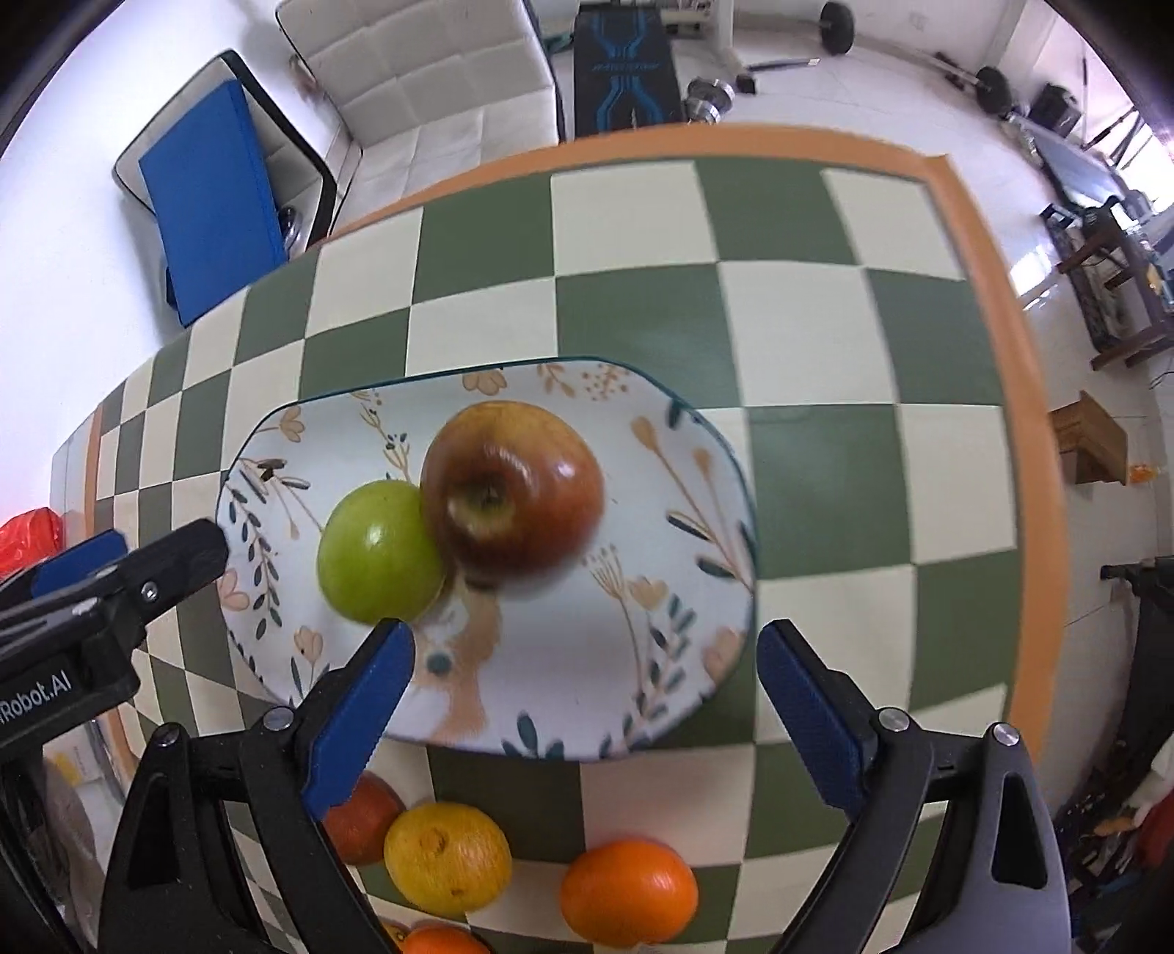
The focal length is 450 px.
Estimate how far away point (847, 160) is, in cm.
18.6
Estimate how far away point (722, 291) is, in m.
0.19
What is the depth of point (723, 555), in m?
0.17
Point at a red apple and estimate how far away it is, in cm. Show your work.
Location: (511, 485)
Edges: (461, 410), (556, 567)
Span in pixels = sqrt((556 - 461)^2 + (567 - 410)^2) = 184 px
True span: about 6.0 cm
Depth = focal length * true span / span in pixels = 450 * 6.0 / 184 = 14.7 cm
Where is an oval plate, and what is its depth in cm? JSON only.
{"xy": [588, 664], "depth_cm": 18.2}
